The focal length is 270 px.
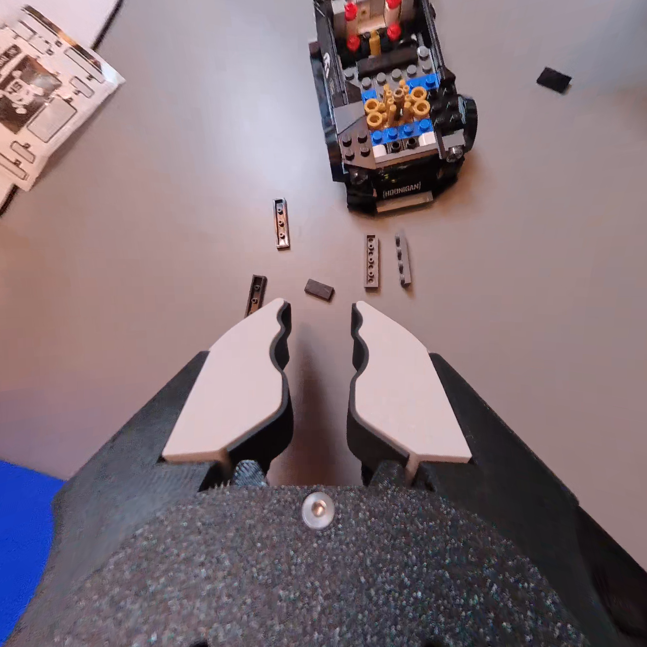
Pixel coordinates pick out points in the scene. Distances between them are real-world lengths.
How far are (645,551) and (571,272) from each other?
13.8cm

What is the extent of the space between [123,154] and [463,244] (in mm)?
233

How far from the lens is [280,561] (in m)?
0.043

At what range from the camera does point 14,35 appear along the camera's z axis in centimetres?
18.8

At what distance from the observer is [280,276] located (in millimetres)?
166

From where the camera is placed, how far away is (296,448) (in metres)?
0.154

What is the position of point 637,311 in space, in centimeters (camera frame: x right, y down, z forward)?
(16.3, -0.6, 14.1)

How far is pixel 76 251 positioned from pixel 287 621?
0.237m

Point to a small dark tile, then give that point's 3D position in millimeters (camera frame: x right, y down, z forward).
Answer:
[318,289], at (-3, -20, 159)

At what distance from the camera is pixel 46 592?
4.2cm

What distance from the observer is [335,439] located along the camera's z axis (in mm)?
152

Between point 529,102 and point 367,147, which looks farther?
point 529,102

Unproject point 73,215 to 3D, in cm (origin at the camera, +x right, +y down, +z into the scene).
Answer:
(-17.3, -7.5, 18.8)

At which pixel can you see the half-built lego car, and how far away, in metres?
[392,116], 0.138 metres

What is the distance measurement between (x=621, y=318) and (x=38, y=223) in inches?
14.37

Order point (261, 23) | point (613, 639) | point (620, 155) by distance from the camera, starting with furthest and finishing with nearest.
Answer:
point (261, 23) > point (620, 155) > point (613, 639)

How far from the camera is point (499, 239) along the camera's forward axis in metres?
0.153

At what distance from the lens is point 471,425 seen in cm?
6.9

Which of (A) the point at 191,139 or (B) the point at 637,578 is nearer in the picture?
(B) the point at 637,578
